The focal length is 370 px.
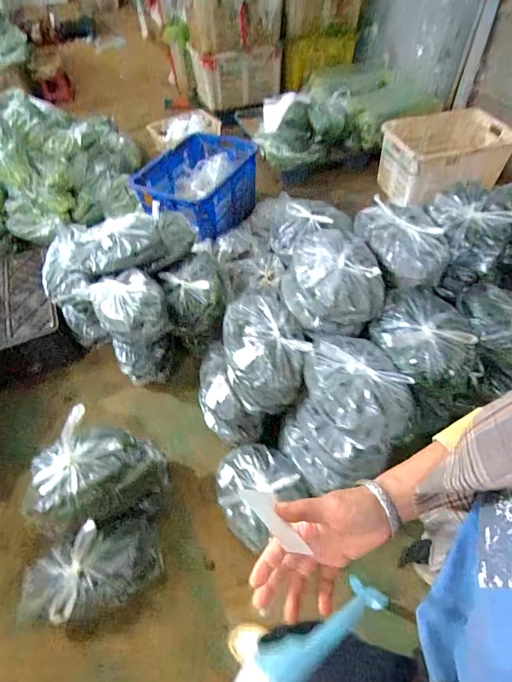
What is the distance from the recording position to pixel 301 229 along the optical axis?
162.0cm

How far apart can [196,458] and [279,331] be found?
24.96 inches

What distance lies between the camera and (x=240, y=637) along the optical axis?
0.98 metres

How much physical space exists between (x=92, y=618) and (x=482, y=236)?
1.61 meters

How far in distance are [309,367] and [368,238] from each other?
0.48 meters

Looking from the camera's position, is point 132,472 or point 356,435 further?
point 132,472

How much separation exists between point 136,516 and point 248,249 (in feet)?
4.23

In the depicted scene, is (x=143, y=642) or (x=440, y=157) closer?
(x=143, y=642)

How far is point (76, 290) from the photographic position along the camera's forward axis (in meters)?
1.36

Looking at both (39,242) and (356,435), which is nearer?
(356,435)

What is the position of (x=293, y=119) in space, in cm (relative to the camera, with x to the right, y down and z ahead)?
(22.0, -126.0, 214.6)

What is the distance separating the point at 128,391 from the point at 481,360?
4.133 ft

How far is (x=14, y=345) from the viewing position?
1473mm

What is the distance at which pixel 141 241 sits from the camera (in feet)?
4.38

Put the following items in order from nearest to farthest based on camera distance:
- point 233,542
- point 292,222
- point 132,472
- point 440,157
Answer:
point 132,472 < point 233,542 < point 292,222 < point 440,157

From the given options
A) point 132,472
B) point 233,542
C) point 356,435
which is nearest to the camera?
point 356,435

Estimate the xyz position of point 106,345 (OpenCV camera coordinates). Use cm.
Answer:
(-65.7, 2.1, 164.4)

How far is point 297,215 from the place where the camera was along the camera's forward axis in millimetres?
1620

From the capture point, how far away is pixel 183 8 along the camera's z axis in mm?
2214

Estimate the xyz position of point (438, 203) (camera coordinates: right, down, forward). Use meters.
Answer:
(0.612, -0.457, 1.235)

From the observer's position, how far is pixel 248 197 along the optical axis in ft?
6.89

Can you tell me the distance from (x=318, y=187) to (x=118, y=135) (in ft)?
4.23

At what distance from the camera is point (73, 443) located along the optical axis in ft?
3.55
